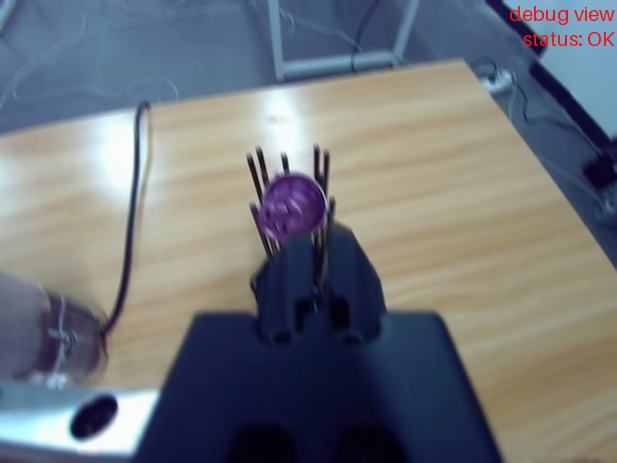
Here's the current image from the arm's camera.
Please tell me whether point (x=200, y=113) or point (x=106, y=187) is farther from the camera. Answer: point (x=200, y=113)
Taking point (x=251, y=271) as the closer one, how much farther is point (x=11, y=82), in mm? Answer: 1248
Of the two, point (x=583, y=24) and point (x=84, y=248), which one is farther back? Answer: point (x=583, y=24)
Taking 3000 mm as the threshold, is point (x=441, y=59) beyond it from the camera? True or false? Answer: false
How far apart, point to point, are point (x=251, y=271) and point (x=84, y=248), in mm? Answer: 210
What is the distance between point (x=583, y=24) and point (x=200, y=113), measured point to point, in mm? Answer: 2115
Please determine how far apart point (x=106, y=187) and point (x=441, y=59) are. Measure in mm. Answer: 2120
